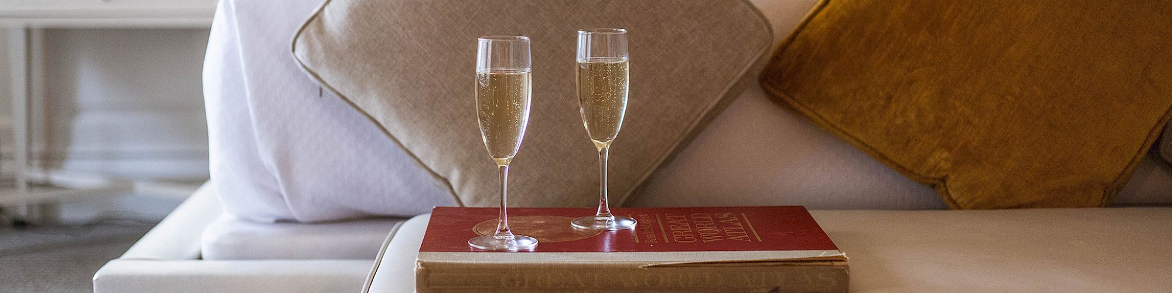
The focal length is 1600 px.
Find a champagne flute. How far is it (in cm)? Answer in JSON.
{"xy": [503, 122], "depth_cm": 155.9}
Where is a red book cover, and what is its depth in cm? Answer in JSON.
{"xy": [644, 234], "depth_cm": 164.8}
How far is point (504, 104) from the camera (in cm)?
155.0
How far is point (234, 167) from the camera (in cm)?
196.8
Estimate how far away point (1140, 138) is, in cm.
201.3
